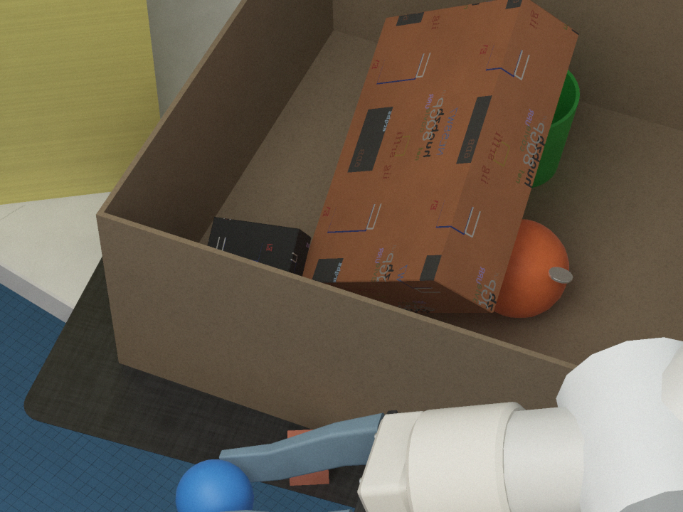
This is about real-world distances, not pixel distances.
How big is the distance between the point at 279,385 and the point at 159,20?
45.2 centimetres

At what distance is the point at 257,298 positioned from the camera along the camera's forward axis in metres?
1.611

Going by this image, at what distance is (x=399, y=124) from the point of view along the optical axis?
5.653ft

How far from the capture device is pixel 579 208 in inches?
72.31

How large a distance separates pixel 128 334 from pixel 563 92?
1.336 feet

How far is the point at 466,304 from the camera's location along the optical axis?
1.648 meters

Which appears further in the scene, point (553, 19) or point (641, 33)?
point (641, 33)

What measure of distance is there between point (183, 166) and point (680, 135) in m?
0.427

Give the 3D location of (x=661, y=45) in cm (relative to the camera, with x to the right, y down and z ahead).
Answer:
(25.6, -16.8, 183.1)

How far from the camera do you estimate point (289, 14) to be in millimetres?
1861

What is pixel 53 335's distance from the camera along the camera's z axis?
9.453 feet

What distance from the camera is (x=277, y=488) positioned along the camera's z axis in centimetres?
272.0

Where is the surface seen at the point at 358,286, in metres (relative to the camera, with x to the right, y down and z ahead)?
(0.012, 0.023, 1.694)

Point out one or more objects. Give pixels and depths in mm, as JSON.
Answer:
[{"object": "box", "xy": [442, 156], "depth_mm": 1665}]

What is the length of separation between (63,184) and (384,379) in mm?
374

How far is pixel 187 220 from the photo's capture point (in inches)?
70.18

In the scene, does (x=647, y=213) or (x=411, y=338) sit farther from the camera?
(x=647, y=213)

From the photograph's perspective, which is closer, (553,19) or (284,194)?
(553,19)
